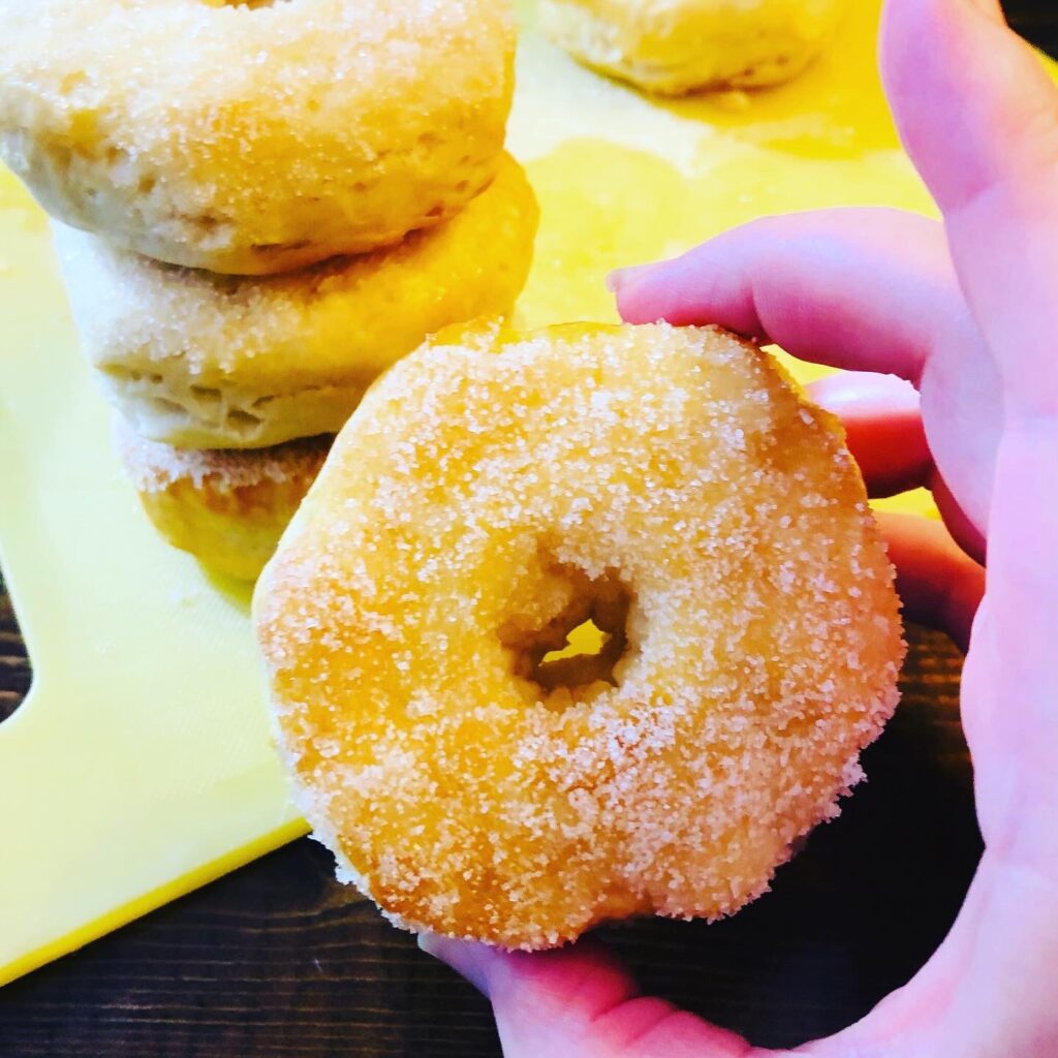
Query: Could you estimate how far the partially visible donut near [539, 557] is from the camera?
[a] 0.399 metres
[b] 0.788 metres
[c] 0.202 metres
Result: c
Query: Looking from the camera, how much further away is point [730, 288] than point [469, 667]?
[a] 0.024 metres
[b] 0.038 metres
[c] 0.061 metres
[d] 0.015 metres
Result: b
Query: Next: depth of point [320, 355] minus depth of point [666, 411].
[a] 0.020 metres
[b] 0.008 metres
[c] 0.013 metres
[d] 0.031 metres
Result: d
